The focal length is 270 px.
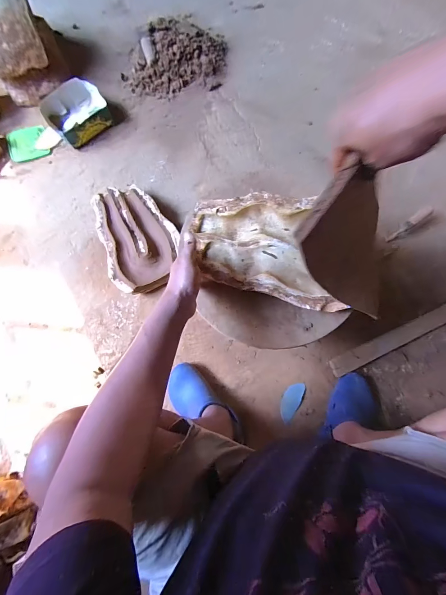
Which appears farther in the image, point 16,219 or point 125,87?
point 125,87

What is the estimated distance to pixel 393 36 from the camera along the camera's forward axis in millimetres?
996

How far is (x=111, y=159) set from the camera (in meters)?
0.956

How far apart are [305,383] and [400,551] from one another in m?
0.617

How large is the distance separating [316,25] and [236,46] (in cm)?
32.2

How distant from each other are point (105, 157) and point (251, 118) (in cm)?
53.7

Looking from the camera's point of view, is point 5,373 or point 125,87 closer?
point 5,373

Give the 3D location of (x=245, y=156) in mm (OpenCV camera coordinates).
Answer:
(80, -495, 958)

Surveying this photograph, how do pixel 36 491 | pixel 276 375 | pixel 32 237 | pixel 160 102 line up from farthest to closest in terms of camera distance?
pixel 160 102
pixel 32 237
pixel 276 375
pixel 36 491

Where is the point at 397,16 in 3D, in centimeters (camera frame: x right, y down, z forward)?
(66.9, -107.6, 104.7)

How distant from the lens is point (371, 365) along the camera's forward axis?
80.1 cm

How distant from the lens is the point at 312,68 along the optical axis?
992 millimetres

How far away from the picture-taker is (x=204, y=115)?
3.260 ft

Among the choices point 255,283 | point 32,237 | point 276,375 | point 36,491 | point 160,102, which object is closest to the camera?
point 36,491

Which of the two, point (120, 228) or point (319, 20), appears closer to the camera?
point (120, 228)

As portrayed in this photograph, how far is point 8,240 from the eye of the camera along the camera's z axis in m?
0.885

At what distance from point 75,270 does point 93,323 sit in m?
0.188

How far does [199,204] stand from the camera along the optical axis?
565 millimetres

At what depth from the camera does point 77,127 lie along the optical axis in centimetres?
91.8

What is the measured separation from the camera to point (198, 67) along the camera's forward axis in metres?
0.998

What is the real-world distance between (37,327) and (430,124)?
3.223ft

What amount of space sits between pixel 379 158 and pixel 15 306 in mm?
1000

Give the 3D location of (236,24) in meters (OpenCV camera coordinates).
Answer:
(0.052, -1.075, 1.077)
